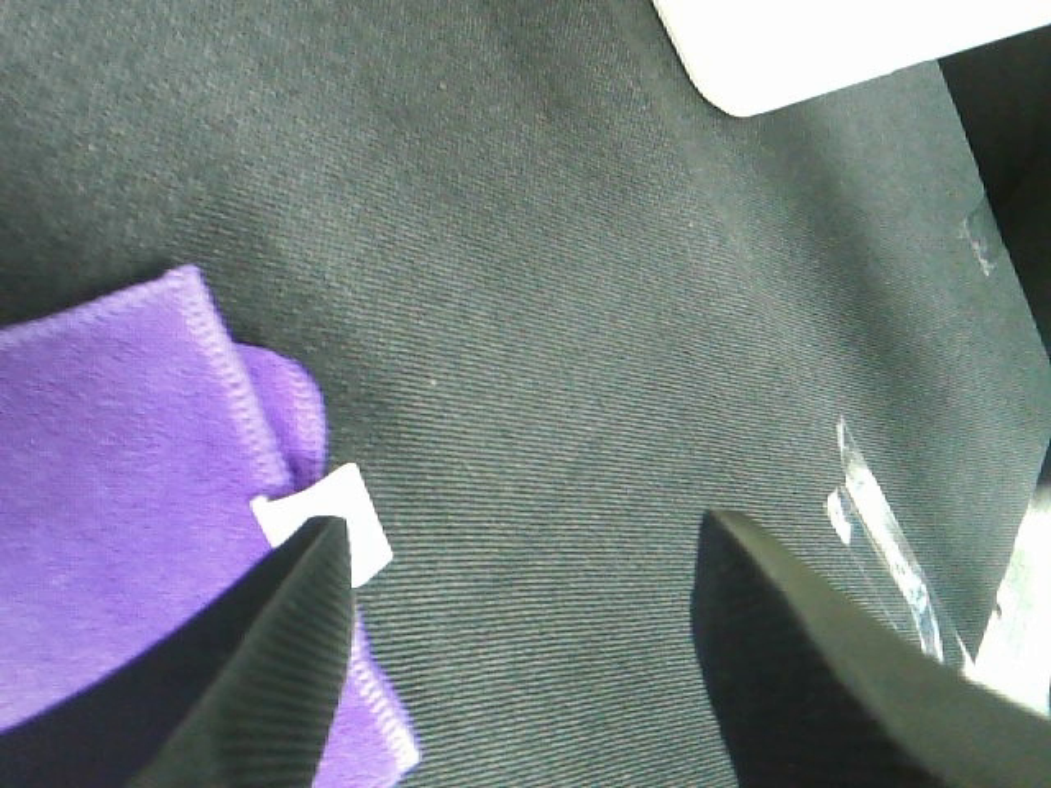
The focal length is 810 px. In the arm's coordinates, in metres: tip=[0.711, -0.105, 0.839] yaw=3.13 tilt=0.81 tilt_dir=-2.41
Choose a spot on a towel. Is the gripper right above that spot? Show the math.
Towel: at (115, 494)
Going straight down, the gripper lands at: (254, 531)
Offset right in the picture ≈ -0.034 m
Offset up in the picture ≈ 0.010 m
Picture right, in the arm's axes = (cos(yaw), sin(yaw)) = (cos(3.13), sin(3.13)) = (-1.000, 0.012)
Picture up, in the arm's axes = (-sin(yaw), cos(yaw)) = (-0.012, -1.000)
Move = offset right × picture right + offset up × picture up = -0.034 × (-1.000, 0.012) + 0.010 × (-0.012, -1.000) = (0.034, -0.010) m
New position = tip + move = (0.711, -0.105) + (0.034, -0.010) = (0.745, -0.115) m
Length of the move = √(0.034² + (-0.010)²) = 0.035 m
Lined up (within 0.02 m)? 0.035 ≥ 0.02, so no
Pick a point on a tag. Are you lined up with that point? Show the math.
Tag: at (365, 537)
Going straight down, the gripper lands at: (254, 531)
Offset right in the picture ≈ 0.028 m
Offset up in the picture ≈ -0.002 m
Picture right, in the arm's axes = (cos(yaw), sin(yaw)) = (cos(3.13), sin(3.13)) = (-1.000, 0.012)
Picture up, in the arm's axes = (-sin(yaw), cos(yaw)) = (-0.012, -1.000)
Move = offset right × picture right + offset up × picture up = 0.028 × (-1.000, 0.012) + (-0.002) × (-0.012, -1.000) = (-0.028, 0.002) m
New position = tip + move = (0.711, -0.105) + (-0.028, 0.002) = (0.683, -0.103) m
Length of the move = √((-0.028)² + 0.002²) = 0.028 m
Lined up (within 0.02 m)? 0.028 ≥ 0.02, so no
